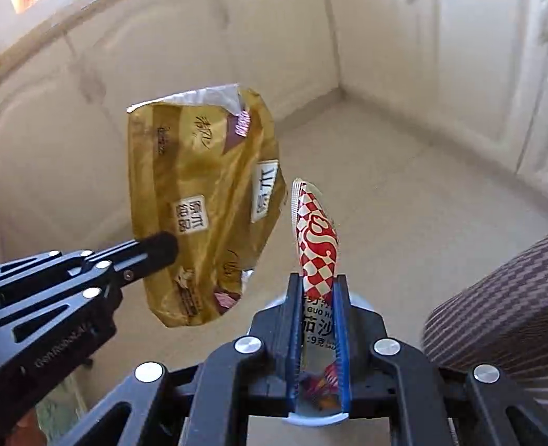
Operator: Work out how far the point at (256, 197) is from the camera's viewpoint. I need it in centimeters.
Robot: about 18.8 cm
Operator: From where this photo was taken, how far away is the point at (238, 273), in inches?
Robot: about 7.6 in
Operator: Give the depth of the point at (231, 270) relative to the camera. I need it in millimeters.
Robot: about 191 mm
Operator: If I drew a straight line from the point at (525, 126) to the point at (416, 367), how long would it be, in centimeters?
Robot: about 91.0 cm
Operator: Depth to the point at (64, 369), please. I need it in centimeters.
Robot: about 7.4 cm
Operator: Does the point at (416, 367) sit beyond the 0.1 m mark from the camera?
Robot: nope
